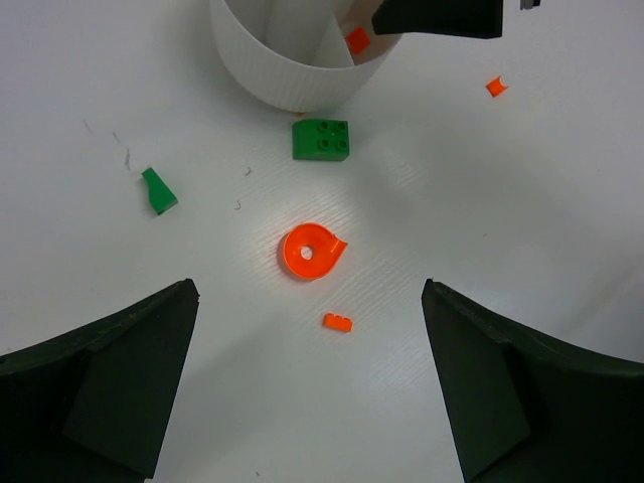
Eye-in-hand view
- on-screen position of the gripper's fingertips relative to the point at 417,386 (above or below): Above.
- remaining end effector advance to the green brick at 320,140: 0.205 metres.
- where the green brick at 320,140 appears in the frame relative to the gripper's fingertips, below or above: Above.
